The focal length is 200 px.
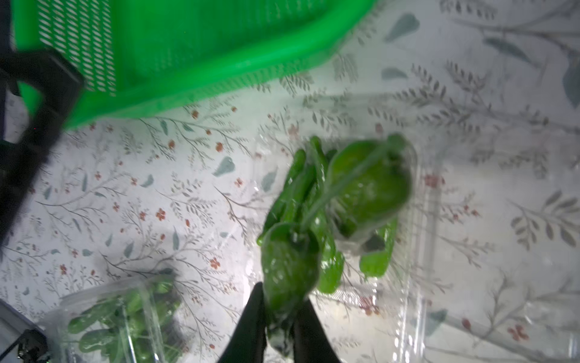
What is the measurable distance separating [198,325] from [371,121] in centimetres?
31.3

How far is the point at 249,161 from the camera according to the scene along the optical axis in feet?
0.79

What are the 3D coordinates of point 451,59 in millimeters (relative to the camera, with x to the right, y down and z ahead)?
(150, -97, 178)

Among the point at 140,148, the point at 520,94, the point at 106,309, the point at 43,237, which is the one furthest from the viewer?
the point at 43,237

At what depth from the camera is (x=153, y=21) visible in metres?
0.28

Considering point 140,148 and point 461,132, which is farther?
point 140,148

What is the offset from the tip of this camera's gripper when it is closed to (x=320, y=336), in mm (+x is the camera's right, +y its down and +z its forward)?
(12, -4, -31)

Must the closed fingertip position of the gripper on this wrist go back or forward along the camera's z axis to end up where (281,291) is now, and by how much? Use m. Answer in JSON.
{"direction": "back", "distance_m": 0.029}

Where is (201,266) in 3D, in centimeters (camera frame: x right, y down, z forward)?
(-10.4, 10.7, 26.5)

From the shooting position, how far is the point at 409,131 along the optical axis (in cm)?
18.9

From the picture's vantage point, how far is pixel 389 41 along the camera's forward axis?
19.4cm

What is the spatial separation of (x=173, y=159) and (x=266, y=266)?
259 millimetres

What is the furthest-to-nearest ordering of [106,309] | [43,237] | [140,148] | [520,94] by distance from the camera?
[43,237]
[140,148]
[106,309]
[520,94]

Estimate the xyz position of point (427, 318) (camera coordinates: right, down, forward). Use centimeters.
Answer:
(13.4, 12.0, 18.5)

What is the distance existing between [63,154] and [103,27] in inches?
8.83

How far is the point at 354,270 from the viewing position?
205mm

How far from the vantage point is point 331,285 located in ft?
0.62

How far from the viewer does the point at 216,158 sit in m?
0.26

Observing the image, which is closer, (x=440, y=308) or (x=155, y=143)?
(x=440, y=308)

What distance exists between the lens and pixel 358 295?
204 mm

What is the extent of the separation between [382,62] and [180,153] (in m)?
0.26

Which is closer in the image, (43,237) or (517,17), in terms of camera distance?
(517,17)

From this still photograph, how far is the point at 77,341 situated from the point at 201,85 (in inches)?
14.01

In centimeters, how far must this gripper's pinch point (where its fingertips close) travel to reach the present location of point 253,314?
3.2

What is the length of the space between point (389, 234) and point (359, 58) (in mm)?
159

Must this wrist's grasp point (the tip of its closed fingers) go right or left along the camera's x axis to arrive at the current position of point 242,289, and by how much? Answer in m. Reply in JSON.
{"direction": "left", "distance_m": 0.047}

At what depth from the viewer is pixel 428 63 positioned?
7.23 inches
